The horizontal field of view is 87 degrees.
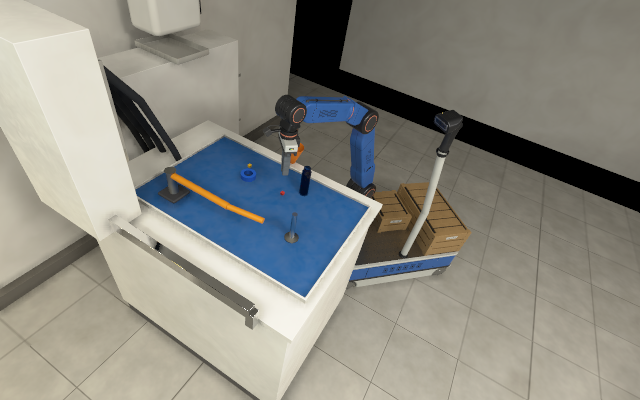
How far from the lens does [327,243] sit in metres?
1.312

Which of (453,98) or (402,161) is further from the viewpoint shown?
(453,98)

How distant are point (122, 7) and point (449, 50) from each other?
3.614 meters

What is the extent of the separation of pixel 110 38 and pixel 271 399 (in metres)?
1.916

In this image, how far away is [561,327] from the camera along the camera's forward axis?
2271 mm

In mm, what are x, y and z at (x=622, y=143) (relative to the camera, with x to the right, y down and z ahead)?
(3356, -627, 3760)

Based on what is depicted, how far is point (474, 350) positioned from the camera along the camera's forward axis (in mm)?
2053

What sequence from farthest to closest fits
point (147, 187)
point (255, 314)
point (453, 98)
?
point (453, 98), point (147, 187), point (255, 314)

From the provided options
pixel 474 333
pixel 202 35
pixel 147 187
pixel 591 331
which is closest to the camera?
pixel 147 187

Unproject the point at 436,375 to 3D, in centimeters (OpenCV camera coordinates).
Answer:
(65.6, 98.8, 190.7)

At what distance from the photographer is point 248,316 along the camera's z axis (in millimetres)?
1013

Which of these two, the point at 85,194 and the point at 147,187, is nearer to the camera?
the point at 85,194

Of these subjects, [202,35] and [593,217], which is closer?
[202,35]

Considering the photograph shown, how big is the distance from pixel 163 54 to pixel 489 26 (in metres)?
3.611

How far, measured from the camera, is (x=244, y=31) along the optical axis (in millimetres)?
2554

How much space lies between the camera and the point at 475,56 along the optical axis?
13.146ft

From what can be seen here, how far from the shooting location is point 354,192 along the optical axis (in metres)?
1.579

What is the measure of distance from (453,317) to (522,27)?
3.264 meters

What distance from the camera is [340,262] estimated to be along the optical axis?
1.270 meters

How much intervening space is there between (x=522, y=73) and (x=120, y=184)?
4275 mm

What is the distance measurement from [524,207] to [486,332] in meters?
1.549

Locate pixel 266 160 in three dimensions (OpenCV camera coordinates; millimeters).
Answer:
(-258, -190, 1632)

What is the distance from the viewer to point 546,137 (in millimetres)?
4098
